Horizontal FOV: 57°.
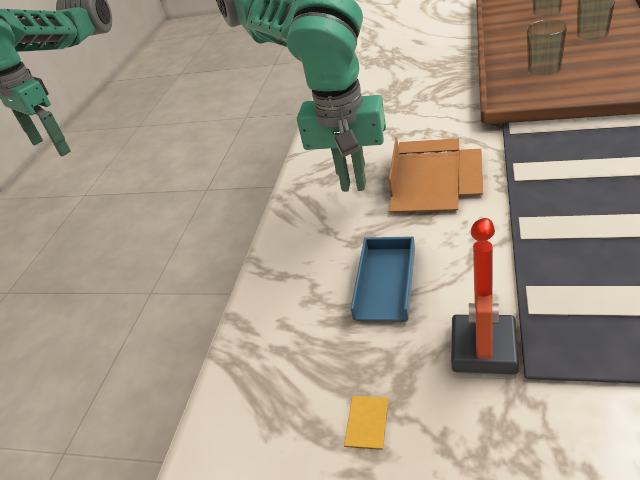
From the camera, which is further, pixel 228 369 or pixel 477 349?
pixel 228 369

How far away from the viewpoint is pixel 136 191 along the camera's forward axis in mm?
2563

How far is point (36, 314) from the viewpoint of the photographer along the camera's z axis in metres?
2.06

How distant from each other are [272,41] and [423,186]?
0.33m

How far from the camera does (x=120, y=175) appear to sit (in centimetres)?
269.8

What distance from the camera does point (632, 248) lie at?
71.7cm

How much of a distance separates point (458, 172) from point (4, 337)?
1746mm

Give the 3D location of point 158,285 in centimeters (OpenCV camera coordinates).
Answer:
(-56.7, 16.0, 205.2)

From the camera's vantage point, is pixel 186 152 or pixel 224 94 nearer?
pixel 186 152

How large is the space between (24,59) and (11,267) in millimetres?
1250

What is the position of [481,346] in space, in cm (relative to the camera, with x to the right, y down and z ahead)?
(16.7, 11.0, 60.5)

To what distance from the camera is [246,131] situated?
2.79 meters

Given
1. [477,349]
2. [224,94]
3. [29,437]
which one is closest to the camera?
[477,349]

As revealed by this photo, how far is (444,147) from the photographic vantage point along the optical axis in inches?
37.80

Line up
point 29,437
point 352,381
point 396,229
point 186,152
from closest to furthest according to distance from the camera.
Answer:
1. point 352,381
2. point 396,229
3. point 29,437
4. point 186,152

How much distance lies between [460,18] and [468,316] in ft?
3.11

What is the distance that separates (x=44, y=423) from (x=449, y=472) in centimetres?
148.4

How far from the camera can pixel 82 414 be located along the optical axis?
1680mm

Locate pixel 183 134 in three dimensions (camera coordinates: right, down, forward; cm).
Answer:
(-67.6, -52.2, 289.3)

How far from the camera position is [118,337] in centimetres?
189.2

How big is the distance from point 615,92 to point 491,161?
0.25 metres

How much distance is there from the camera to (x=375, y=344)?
687 mm

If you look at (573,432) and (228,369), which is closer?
(573,432)
